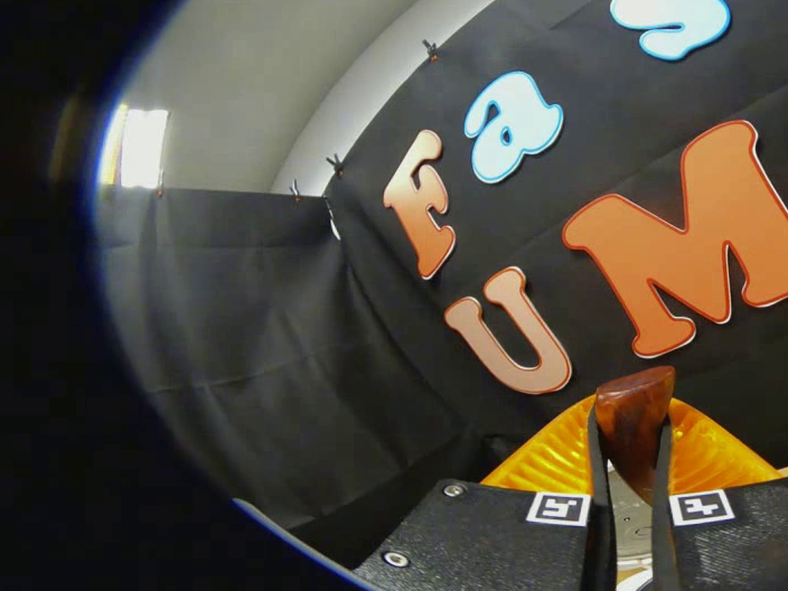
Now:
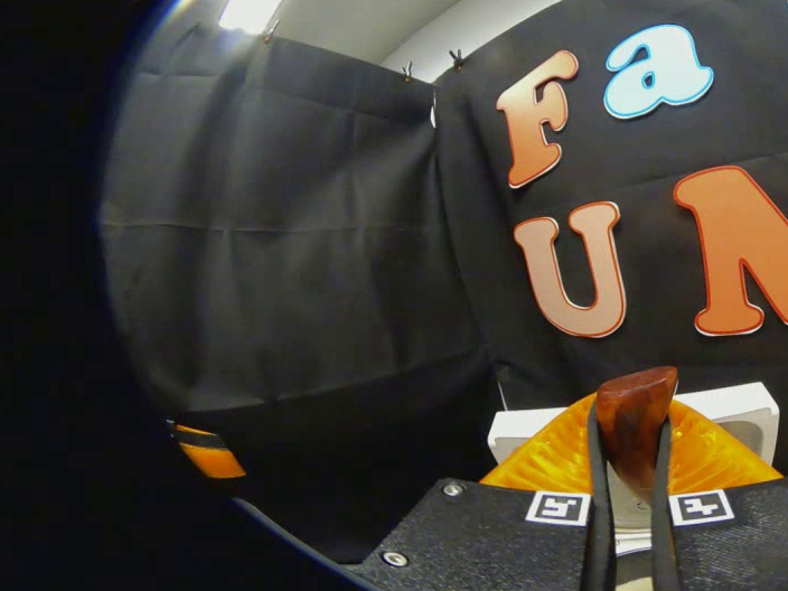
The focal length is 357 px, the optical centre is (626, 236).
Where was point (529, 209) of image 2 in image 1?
[449, 294]
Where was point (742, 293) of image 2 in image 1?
[664, 310]
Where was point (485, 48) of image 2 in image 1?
[356, 147]
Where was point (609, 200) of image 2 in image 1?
[511, 265]
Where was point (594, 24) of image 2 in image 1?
[443, 93]
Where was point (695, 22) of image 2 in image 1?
[532, 62]
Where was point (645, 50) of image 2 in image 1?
[495, 107]
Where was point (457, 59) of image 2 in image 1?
[336, 165]
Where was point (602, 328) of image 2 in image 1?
[557, 380]
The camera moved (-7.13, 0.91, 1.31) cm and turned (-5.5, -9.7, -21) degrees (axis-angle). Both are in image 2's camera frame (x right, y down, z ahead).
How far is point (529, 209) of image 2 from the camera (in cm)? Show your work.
In image 1: (449, 294)
Lens distortion: too large to triangulate
Depth ≈ 79.6 cm
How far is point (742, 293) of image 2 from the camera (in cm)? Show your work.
In image 1: (664, 310)
Lens distortion: too large to triangulate
Depth ≈ 54.2 cm
